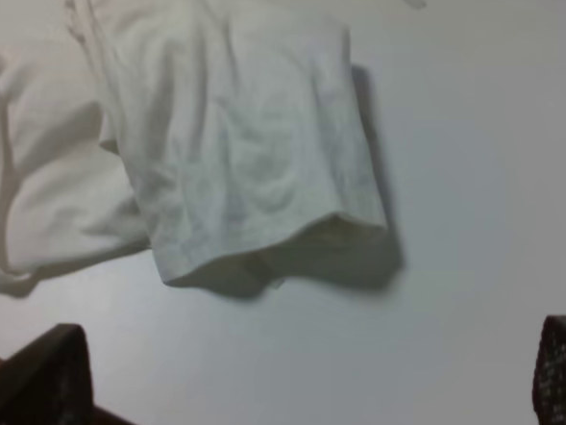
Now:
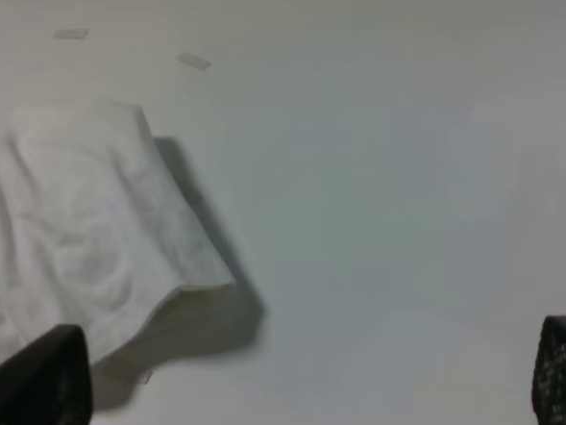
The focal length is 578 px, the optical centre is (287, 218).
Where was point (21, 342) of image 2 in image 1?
[183, 213]
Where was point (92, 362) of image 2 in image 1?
[236, 252]
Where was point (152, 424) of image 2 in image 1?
[271, 325]
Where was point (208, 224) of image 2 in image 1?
[374, 163]
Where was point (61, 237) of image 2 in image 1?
[244, 131]
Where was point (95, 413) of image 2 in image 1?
[225, 297]
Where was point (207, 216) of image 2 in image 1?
[376, 156]
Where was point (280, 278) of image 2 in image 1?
[429, 239]
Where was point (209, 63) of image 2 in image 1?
[425, 5]
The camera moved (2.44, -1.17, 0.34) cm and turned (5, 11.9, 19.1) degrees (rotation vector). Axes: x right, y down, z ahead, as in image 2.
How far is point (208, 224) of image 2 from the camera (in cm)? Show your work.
In image 1: (374, 163)
Lens distortion: small
Without the rotation = (374, 163) rotated by (-5, -11.9, -19.1) degrees = (241, 208)
Disparity in x = 241 - 208 = 33 px
Pixels from centre = 241 - 287 = -46 px
Depth = (focal length * move right - pixels from centre * move ahead) / disparity = (578 * 2.44 - (-46) * 0.34) / 33 = (1410.32 - (-15.64)) / 33 = 1425.96 / 33 = 43.2 cm
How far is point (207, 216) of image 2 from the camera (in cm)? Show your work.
In image 1: (376, 156)
Lens distortion: small
Without the rotation = (376, 156) rotated by (-5, -11.9, -19.1) degrees = (241, 201)
Disparity in x = 241 - 207 = 34 px
Pixels from centre = 241 - 287 = -46 px
Depth = (focal length * move right - pixels from centre * move ahead) / disparity = (578 * 2.44 - (-46) * 0.34) / 34 = (1410.32 - (-15.64)) / 34 = 1425.96 / 34 = 41.9 cm
